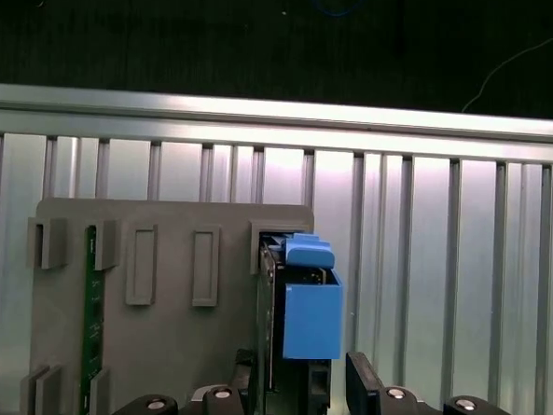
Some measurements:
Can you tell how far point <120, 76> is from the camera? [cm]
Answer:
About 103.4 cm
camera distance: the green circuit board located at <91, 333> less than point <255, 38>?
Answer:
Yes
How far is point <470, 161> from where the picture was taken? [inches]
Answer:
About 11.7 in
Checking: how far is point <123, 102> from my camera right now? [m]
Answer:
About 0.280 m
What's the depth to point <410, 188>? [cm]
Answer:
About 29.5 cm
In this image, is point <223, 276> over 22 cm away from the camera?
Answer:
Yes
